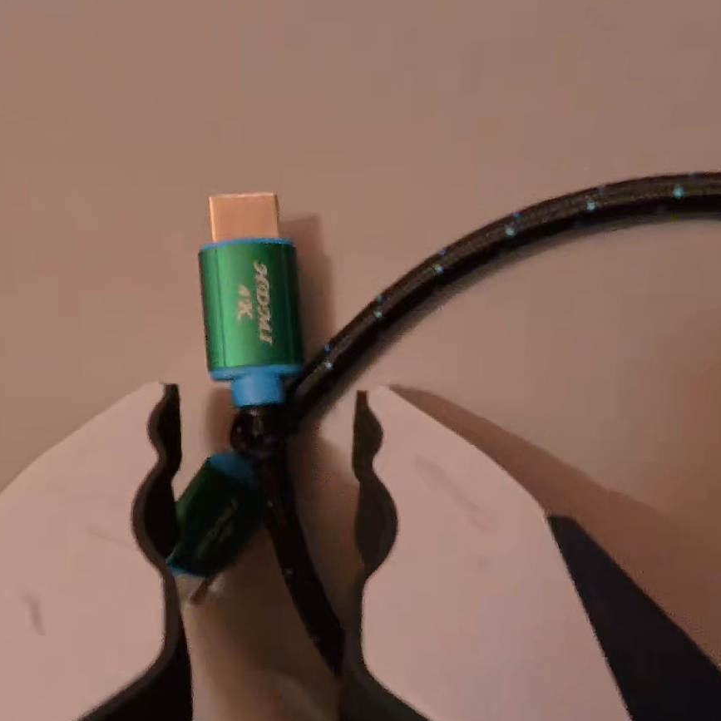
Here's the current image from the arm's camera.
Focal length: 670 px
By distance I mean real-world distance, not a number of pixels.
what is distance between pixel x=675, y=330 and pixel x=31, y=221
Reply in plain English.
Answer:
Straight-line distance, pixel x=675, y=330 to pixel x=31, y=221: 15.0cm.
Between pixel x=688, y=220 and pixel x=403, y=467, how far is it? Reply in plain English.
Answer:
The straight-line distance between pixel x=403, y=467 and pixel x=688, y=220 is 7.9cm.
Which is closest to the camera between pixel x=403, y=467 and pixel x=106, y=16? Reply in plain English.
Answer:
Of pixel x=106, y=16 and pixel x=403, y=467, the one nearer the lens is pixel x=403, y=467.
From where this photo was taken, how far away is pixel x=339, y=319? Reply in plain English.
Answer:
The camera depth at pixel x=339, y=319 is 15.1cm.
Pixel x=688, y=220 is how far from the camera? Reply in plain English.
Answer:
From where the picture was taken, pixel x=688, y=220 is about 14.1cm away.
